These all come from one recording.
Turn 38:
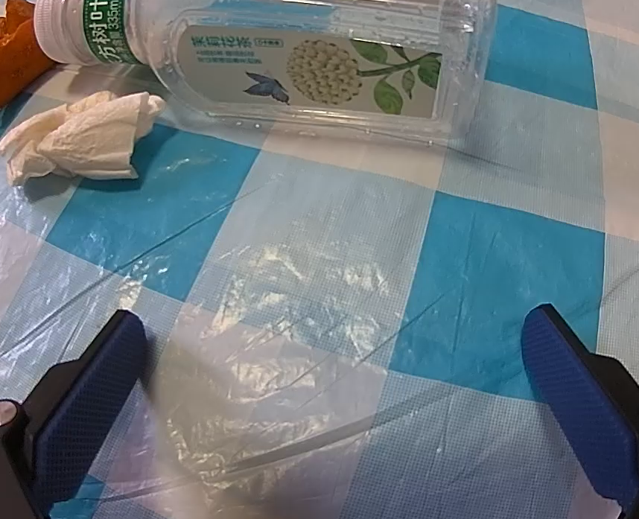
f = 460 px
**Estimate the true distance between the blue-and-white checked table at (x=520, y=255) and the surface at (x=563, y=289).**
about 0.6 inches

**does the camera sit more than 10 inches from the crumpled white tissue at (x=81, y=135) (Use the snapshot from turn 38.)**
no

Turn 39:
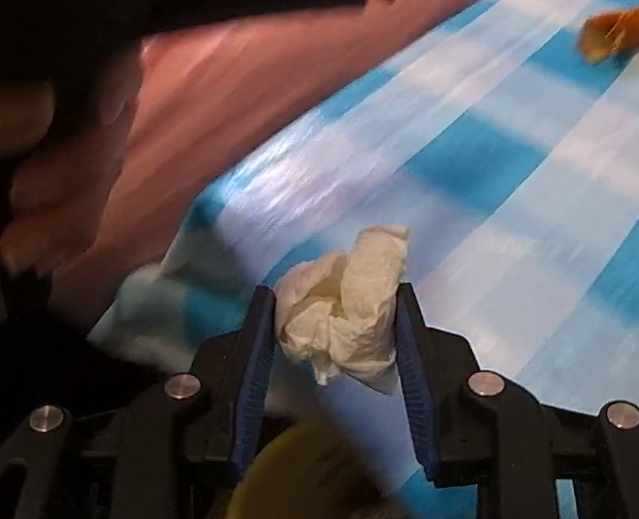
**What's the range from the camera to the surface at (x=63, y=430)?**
about 2.8 inches

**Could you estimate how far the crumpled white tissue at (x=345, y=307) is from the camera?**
about 4.8 inches

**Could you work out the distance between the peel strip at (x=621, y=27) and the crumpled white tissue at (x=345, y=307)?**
about 9.2 inches

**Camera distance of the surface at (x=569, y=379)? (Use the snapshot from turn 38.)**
about 3.3 inches

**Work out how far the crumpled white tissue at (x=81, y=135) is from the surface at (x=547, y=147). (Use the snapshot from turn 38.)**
about 5.9 inches

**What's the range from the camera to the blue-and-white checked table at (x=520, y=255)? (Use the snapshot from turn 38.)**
about 4.7 inches

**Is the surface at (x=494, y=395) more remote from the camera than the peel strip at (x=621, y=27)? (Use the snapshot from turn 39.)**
no

